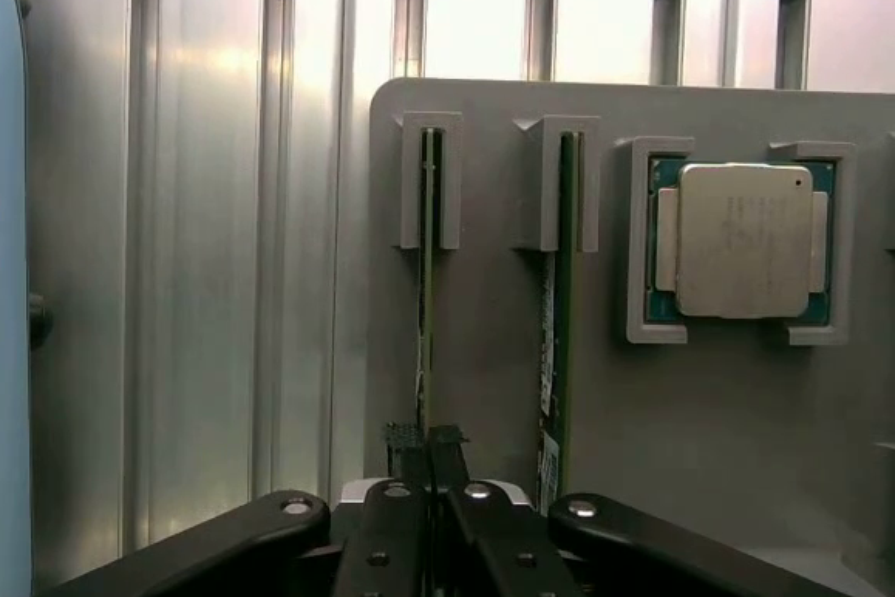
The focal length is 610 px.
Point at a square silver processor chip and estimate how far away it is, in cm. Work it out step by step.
Position in the image: (745, 214)
Edges: (742, 318), (746, 165)
Size in pixels = √((746 - 742)² + (318 - 165)²) = 153 px
Actual size ≈ 4.3 cm
Distance from the camera = focal length · actual size / size in pixels = 610 · 4.3 / 153 = 17.1 cm
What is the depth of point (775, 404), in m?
0.185
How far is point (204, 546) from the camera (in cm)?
8.7
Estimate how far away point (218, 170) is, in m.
0.185
